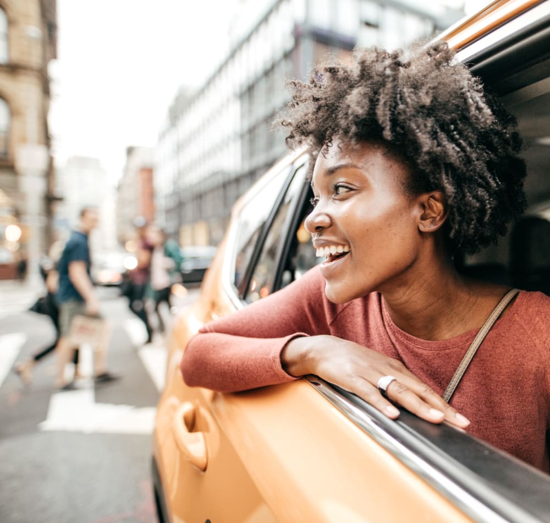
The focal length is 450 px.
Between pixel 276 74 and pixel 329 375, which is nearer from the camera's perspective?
pixel 329 375

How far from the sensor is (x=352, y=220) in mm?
1052

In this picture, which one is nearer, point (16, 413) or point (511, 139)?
point (511, 139)

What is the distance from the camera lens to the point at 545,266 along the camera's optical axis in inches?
58.2

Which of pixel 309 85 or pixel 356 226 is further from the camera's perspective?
pixel 309 85

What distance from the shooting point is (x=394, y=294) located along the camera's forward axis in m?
1.15

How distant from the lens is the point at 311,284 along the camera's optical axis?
54.0 inches

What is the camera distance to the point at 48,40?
23609mm

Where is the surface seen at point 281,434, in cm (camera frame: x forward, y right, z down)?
(93, 1, 36)

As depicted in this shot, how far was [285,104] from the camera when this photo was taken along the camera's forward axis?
1.31 meters

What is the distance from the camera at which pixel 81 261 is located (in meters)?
4.36

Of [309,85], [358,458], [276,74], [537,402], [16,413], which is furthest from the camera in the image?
[276,74]

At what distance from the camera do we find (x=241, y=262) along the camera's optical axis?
85.1 inches

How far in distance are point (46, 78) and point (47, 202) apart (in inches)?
234

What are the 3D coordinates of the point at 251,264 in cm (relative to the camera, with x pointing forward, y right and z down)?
(208, -11, 1)

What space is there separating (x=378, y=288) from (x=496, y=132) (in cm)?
47

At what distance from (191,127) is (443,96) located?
51.5 metres

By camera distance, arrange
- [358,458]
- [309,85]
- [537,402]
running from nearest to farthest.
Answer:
[358,458] → [537,402] → [309,85]

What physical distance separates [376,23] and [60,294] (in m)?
28.8

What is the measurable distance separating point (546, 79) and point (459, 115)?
0.99ft

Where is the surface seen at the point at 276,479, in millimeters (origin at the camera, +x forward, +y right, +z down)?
(836, 4, 406)

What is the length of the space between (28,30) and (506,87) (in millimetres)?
22706

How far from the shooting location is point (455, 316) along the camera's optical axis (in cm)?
112
